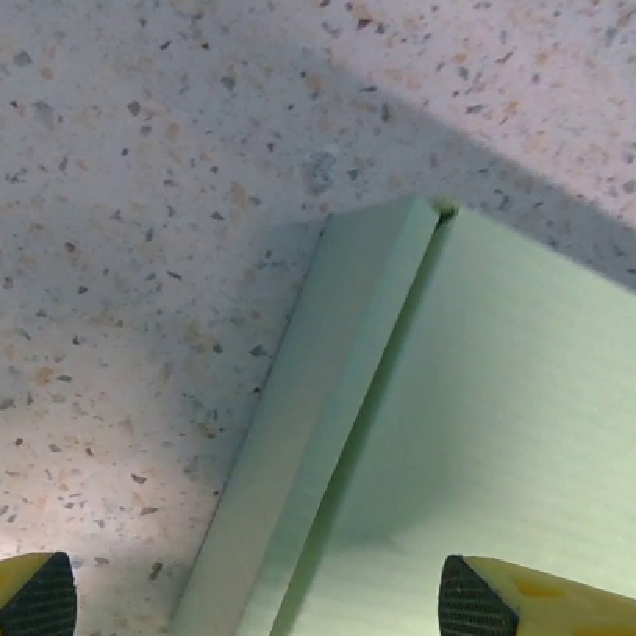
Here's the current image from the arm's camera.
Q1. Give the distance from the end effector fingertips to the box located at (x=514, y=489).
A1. ~4.9cm

